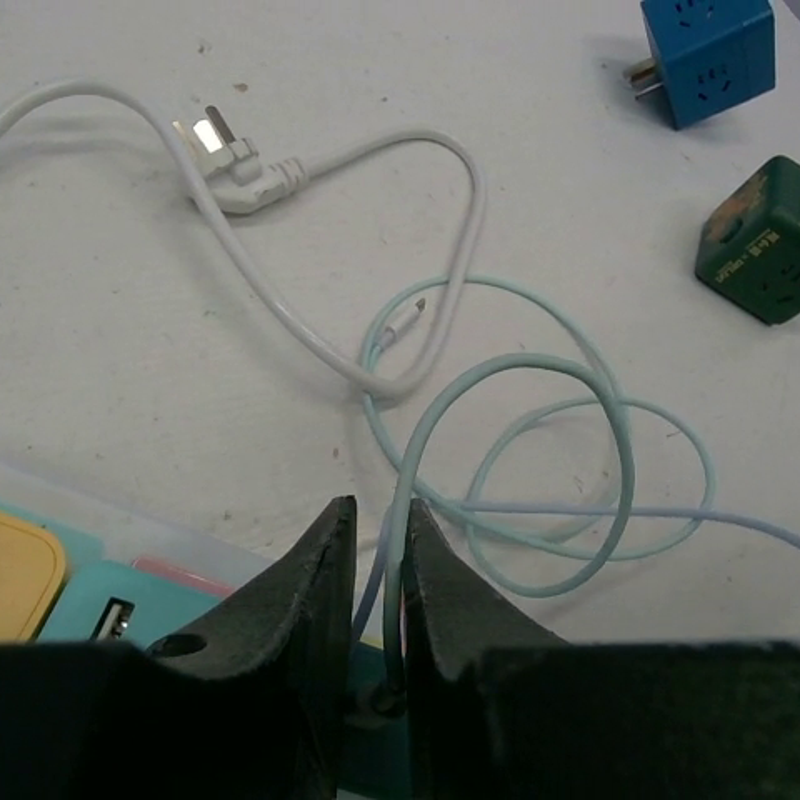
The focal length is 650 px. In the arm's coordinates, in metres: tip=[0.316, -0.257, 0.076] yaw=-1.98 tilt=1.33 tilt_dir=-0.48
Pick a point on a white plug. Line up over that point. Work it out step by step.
White plug: at (244, 187)
Spot straight below the gripper: (316, 580)
Error right in the picture ≈ -0.042 m
Error up in the picture ≈ 0.143 m
Picture right, in the arm's axes = (cos(yaw), sin(yaw)) = (cos(-1.98), sin(-1.98)) = (-0.398, -0.917)
Picture up, in the arm's axes = (-sin(yaw), cos(yaw)) = (0.917, -0.398)
Move = error right * picture right + error up * picture up = -0.042 * (-0.398, -0.917) + 0.143 * (0.917, -0.398) = (0.148, -0.018) m
New position = tip + move = (0.316, -0.257) + (0.148, -0.018) = (0.464, -0.275) m
Distance to move = sqrt(0.148^2 + (-0.018)^2) = 0.149 m
Lined up before moving (within 0.02 m)? 0.149 >= 0.02, so no
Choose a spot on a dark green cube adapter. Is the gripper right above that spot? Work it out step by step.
Dark green cube adapter: at (780, 249)
Spot straight below the gripper: (316, 580)
Error right in the picture ≈ 0.210 m
Error up in the picture ≈ 0.167 m
Picture right, in the arm's axes = (cos(yaw), sin(yaw)) = (cos(-1.98), sin(-1.98)) = (-0.398, -0.917)
Picture up, in the arm's axes = (-sin(yaw), cos(yaw)) = (0.917, -0.398)
Move = error right * picture right + error up * picture up = 0.210 * (-0.398, -0.917) + 0.167 * (0.917, -0.398) = (0.070, -0.259) m
New position = tip + move = (0.316, -0.257) + (0.070, -0.259) = (0.386, -0.516) m
Distance to move = sqrt(0.070^2 + (-0.259)^2) = 0.268 m
Lined up (within 0.02 m)? 0.268 >= 0.02, so no
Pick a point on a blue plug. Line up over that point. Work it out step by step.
Blue plug: at (710, 45)
Spot straight below the gripper: (316, 580)
Error right in the picture ≈ 0.192 m
Error up in the picture ≈ 0.299 m
Picture right, in the arm's axes = (cos(yaw), sin(yaw)) = (cos(-1.98), sin(-1.98)) = (-0.398, -0.917)
Picture up, in the arm's axes = (-sin(yaw), cos(yaw)) = (0.917, -0.398)
Move = error right * picture right + error up * picture up = 0.192 * (-0.398, -0.917) + 0.299 * (0.917, -0.398) = (0.198, -0.295) m
New position = tip + move = (0.316, -0.257) + (0.198, -0.295) = (0.514, -0.552) m
Distance to move = sqrt(0.198^2 + (-0.295)^2) = 0.355 m
Lined up before moving (within 0.02 m)? 0.355 >= 0.02, so no
